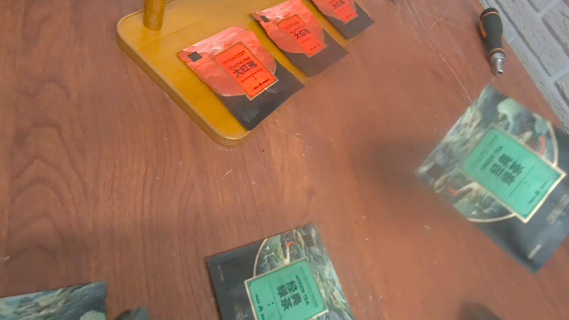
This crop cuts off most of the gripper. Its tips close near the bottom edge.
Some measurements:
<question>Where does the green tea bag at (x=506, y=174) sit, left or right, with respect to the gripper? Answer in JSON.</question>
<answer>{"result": "right"}</answer>
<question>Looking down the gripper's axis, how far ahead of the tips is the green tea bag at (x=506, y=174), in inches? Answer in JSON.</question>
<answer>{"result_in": 4.2}</answer>
